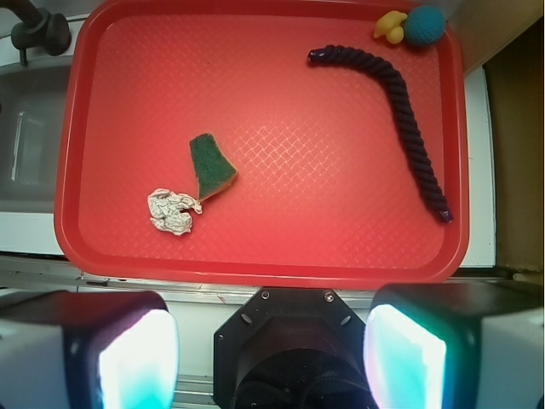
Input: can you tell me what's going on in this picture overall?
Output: a few loose items are spread out in a workspace seen from above, including a piece of green scrubby sponge, a crumpled pale wad, a dark twisted rope-like thing and a blue ball-like toy with yellow parts. parts of a gripper with glowing fingers show along the bottom edge, and it isn't holding anything.
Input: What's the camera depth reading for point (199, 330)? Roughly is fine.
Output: Approximately 277 mm.
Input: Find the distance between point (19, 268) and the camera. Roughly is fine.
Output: I'd estimate 291 mm.
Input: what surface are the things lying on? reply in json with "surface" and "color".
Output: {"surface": "plastic tray", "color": "red"}
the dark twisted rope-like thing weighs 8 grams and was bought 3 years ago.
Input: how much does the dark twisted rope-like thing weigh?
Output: it weighs 8 grams.
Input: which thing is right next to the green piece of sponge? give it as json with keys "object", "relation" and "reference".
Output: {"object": "crumpled pale wad", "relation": "next to", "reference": "green piece of sponge"}
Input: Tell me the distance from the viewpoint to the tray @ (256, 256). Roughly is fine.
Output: That's 278 mm.
